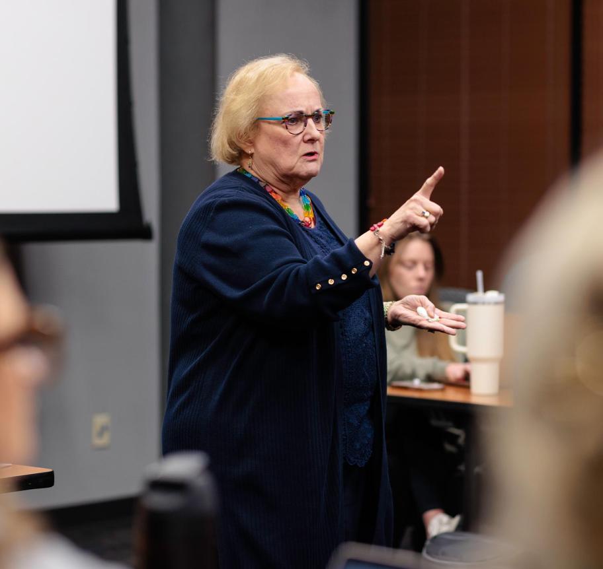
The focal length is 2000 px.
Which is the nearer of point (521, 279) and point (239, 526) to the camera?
point (521, 279)

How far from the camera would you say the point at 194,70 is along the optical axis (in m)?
8.42

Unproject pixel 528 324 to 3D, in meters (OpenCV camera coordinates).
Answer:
(0.10, 0.02, 0.86)

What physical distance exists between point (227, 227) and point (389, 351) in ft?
9.54

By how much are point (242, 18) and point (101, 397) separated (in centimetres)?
180

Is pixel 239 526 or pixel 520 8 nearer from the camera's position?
pixel 239 526

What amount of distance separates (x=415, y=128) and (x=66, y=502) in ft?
8.35

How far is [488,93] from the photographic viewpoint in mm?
9039

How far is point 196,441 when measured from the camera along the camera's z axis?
3.57 m

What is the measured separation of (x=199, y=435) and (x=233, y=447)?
0.23 feet

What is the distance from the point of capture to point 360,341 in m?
3.76

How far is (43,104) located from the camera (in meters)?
7.22

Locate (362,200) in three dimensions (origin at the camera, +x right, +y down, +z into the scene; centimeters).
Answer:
(28, -39, 930)

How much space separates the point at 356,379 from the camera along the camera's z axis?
12.3 ft

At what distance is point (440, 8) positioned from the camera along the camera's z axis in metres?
9.07

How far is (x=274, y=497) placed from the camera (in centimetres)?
355

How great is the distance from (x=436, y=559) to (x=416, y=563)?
376cm

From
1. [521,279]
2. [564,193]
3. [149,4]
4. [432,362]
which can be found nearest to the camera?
[521,279]

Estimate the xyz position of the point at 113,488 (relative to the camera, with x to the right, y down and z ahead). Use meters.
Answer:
(-0.76, 0.82, 8.06)

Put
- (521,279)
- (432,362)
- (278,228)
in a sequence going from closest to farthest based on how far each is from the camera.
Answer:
(521,279) → (278,228) → (432,362)

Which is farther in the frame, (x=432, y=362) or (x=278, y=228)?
(x=432, y=362)

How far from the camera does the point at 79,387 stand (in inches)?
311

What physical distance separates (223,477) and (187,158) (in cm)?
495
